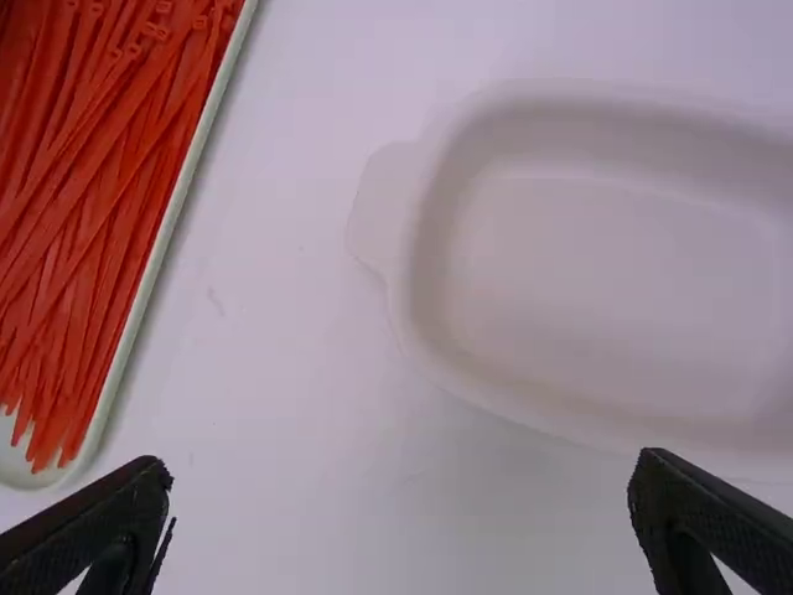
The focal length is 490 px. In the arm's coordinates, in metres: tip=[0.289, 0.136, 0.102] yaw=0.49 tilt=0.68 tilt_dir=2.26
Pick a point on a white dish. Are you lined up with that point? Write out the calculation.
White dish: pixel (595, 285)
Spot straight below the gripper: (449, 438)
Gap right in the picture ~ 0.071 m
Gap up in the picture ~ 0.070 m
Picture right, in the arm's axes = (cos(yaw), sin(yaw)) = (cos(0.49), sin(0.49)) = (0.882, 0.471)
Picture up, in the arm's axes = (-sin(yaw), cos(yaw)) = (-0.471, 0.882)
Move = gap right * picture right + gap up * picture up = 0.071 * (0.882, 0.471) + 0.070 * (-0.471, 0.882) = (0.030, 0.095) m
New position = tip + move = (0.289, 0.136) + (0.030, 0.095) = (0.319, 0.231) m
Distance to move = sqrt(0.030**2 + 0.095**2) = 0.100 m
Lined up (within 0.02 m)? 0.100 >= 0.02, so no
